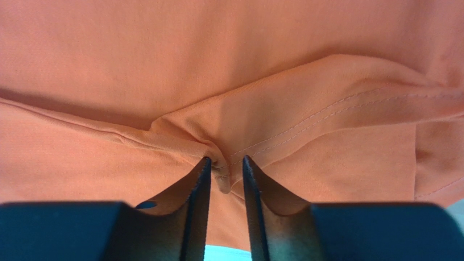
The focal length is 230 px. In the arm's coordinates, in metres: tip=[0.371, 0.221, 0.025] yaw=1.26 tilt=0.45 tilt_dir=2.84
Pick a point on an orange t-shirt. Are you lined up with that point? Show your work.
Orange t-shirt: pixel (218, 65)
Spot straight below the gripper: (228, 156)
Offset right in the image ≈ -0.005 m
Offset up in the image ≈ 0.056 m
Image right, in the arm's axes = (cos(yaw), sin(yaw)) = (cos(1.26), sin(1.26)) = (0.306, 0.952)
Image up, in the arm's axes = (-sin(yaw), cos(yaw)) = (-0.952, 0.306)
Move = offset right · image right + offset up · image up = -0.005 · (0.306, 0.952) + 0.056 · (-0.952, 0.306) = (-0.055, 0.012) m
Goal = tip + move = (0.371, 0.221) + (-0.055, 0.012) = (0.316, 0.233) m
Length of the move = √((-0.055)² + 0.012²) = 0.056 m
Lined up (within 0.02 m)? 0.056 ≥ 0.02, so no
